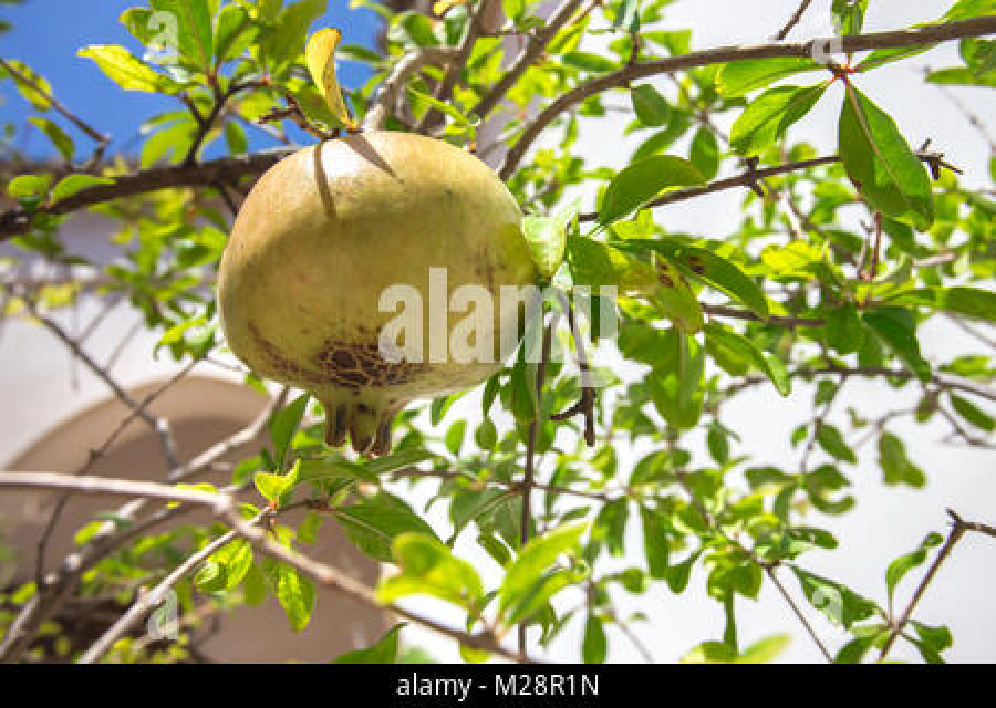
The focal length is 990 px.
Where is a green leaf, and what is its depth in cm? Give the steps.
Position in the image: (884, 162)
Endpoints: (846, 96), (924, 228)
Span in the image = sqrt((924 - 846)**2 + (228 - 96)**2) = 153 px
True span ~ 4.8 cm
Depth = focal length * true span / span in the image = 990 * 4.8 / 153 = 31.1 cm
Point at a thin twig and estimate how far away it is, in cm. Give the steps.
Position in the image: (532, 456)
Endpoints: (519, 651), (550, 324)
Span in the image = sqrt((550 - 519)**2 + (651 - 324)**2) = 328 px
True span ~ 9.7 cm
Depth = focal length * true span / span in the image = 990 * 9.7 / 328 = 29.3 cm
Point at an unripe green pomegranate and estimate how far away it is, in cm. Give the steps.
Position in the image: (350, 268)
Endpoints: (264, 375), (479, 160)
Span in the image = sqrt((479 - 264)**2 + (375 - 160)**2) = 304 px
True span ~ 7.8 cm
Depth = focal length * true span / span in the image = 990 * 7.8 / 304 = 25.4 cm
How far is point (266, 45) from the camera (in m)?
0.403
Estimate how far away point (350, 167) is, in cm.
25.5
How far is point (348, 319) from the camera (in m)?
0.252
